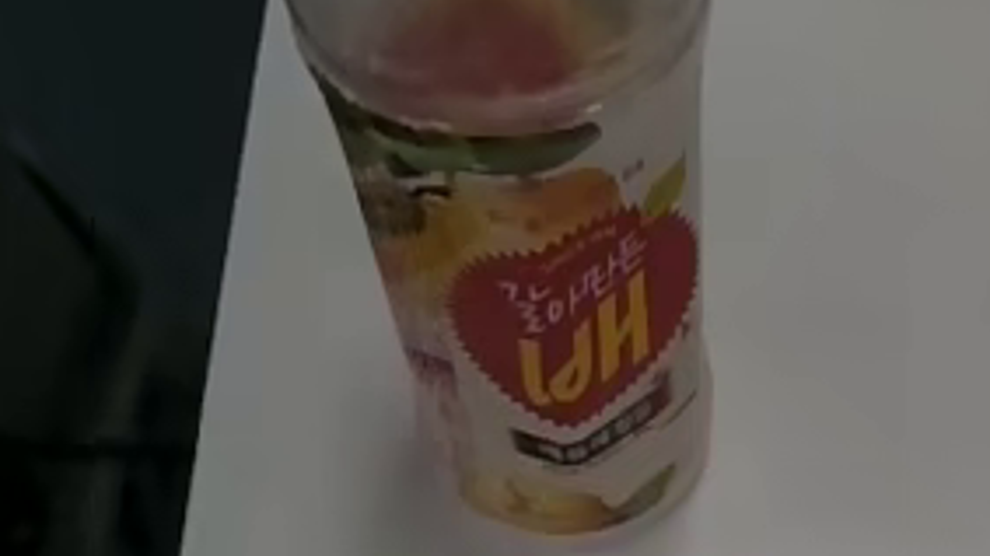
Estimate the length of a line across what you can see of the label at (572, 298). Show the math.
Physical span: about 5.8 cm
Opposite edges: (393, 312), (700, 289)
Apparent span = sqrt((700 - 393)^2 + (312 - 289)^2) = 308 px
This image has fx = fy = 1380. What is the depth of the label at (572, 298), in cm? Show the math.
Depth = focal length * physical span / apparent span = 1380 * 5.8 / 308 = 26.0 cm
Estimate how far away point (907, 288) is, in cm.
35.4
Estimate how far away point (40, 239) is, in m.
0.512
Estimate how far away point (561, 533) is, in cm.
30.4
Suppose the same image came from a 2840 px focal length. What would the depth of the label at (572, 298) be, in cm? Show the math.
Depth = focal length * physical span / apparent span = 2840 * 5.8 / 308 = 53.5 cm
